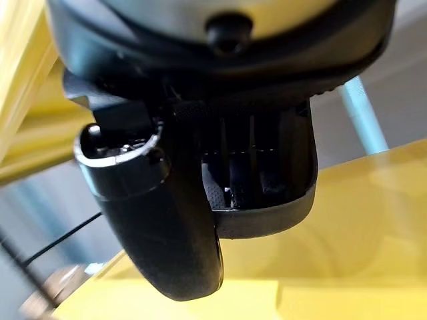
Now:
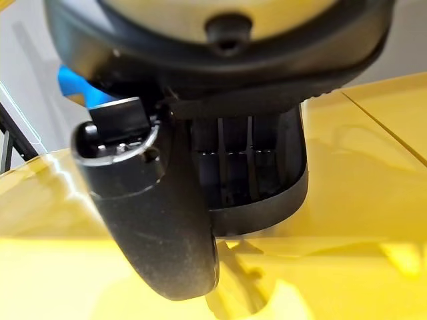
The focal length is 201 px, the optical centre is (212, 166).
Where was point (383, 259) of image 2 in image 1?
out of view
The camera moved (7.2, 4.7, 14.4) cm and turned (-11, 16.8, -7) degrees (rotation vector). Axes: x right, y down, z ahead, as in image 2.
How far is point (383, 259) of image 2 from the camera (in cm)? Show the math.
Match in image 1: out of view, so can't triangulate
Estimated depth ≈ 12.6 cm
